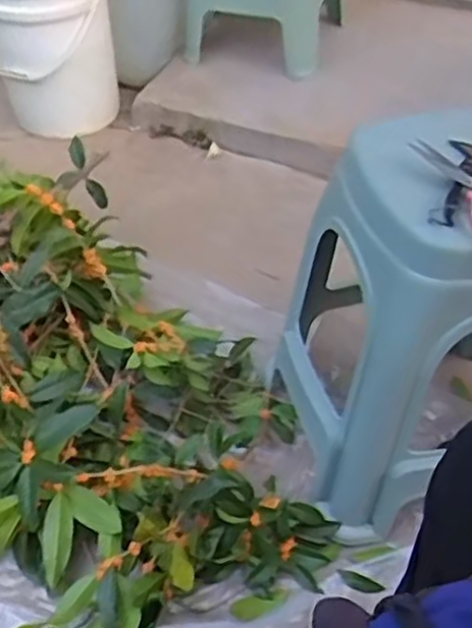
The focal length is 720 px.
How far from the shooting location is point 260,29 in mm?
2155

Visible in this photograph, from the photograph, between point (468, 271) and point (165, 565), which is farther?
point (165, 565)

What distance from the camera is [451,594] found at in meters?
0.35

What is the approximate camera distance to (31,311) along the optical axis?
1203mm

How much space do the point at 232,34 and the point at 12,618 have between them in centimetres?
176.6

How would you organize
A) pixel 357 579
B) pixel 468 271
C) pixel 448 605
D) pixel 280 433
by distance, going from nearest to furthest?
pixel 448 605
pixel 468 271
pixel 357 579
pixel 280 433

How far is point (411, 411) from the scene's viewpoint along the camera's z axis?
3.012 feet

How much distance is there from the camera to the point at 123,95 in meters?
2.23

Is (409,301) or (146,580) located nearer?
(409,301)

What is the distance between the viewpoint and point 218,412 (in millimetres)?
1199

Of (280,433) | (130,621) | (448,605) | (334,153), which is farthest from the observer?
(334,153)

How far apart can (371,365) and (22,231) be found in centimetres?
70.3

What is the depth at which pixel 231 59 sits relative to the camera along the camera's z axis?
2.24 m

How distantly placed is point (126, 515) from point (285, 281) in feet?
2.15

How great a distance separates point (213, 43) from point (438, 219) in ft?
5.39

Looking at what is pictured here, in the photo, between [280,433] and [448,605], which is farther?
[280,433]

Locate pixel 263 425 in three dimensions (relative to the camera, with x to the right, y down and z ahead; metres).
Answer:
(0.045, 0.185, 1.175)

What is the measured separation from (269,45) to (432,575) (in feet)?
6.19

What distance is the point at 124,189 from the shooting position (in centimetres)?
184.1

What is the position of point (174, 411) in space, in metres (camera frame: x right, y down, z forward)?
(-0.102, 0.164, 1.195)

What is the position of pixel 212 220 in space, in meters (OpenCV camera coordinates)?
(-0.053, -0.206, 1.717)

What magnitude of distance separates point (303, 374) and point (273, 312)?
33.5 cm

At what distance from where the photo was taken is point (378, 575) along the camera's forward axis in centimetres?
98.3
